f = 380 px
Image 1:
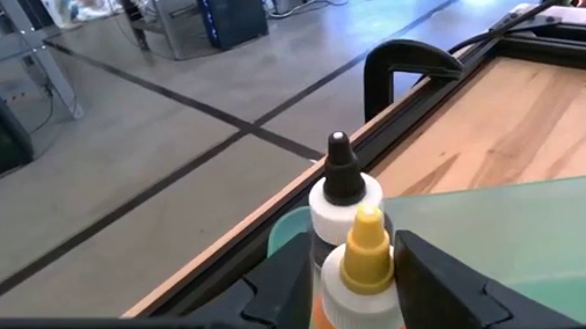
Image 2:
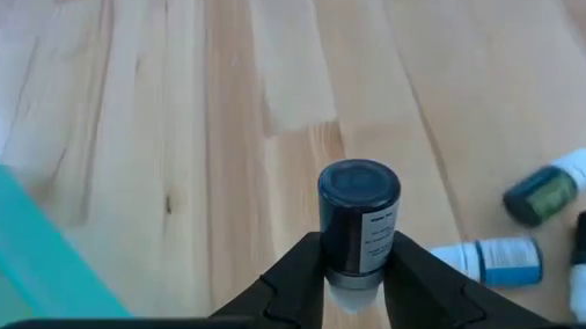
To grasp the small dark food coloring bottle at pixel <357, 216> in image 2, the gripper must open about 0.017 m.
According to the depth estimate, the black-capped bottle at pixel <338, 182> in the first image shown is 0.121 m from the camera.
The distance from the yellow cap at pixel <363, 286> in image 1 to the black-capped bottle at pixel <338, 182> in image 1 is 0.036 m.
